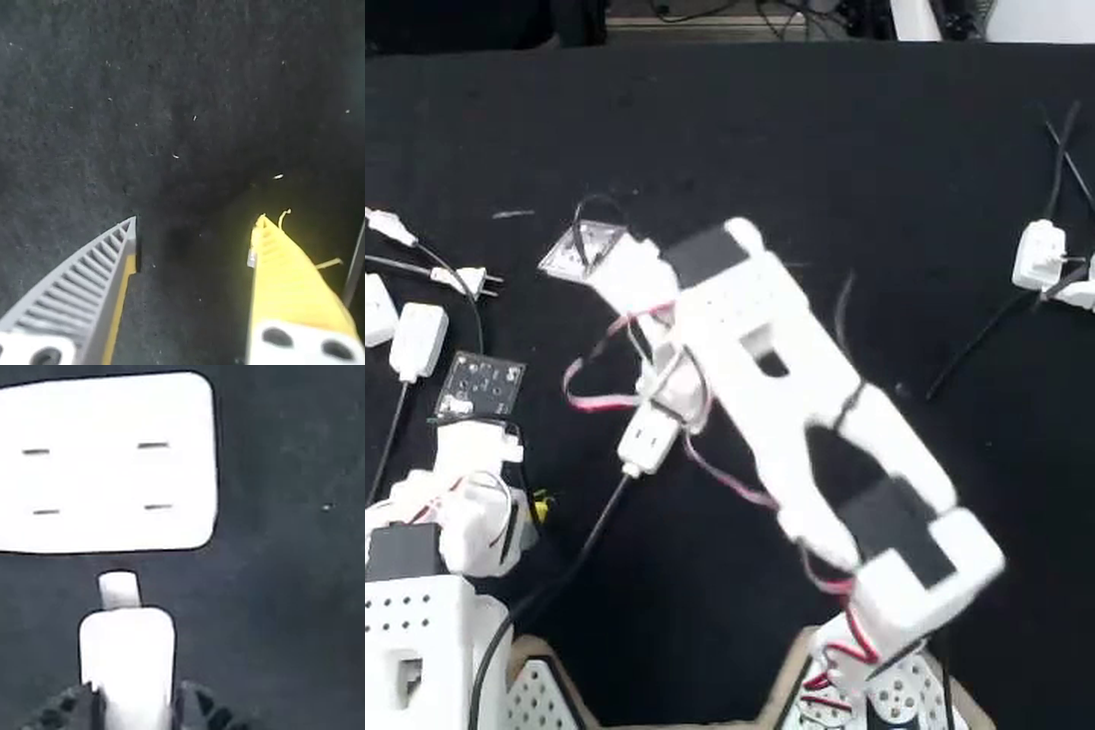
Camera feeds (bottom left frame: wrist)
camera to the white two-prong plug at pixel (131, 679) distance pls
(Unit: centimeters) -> It's about 13.1 cm away.
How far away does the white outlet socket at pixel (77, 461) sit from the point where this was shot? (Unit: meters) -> The depth is 0.148 m.
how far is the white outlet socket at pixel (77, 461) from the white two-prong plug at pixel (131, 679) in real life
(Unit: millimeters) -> It comes to 42 mm.
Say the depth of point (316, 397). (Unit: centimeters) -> 16.0 cm or so.
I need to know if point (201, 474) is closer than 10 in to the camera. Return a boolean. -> True
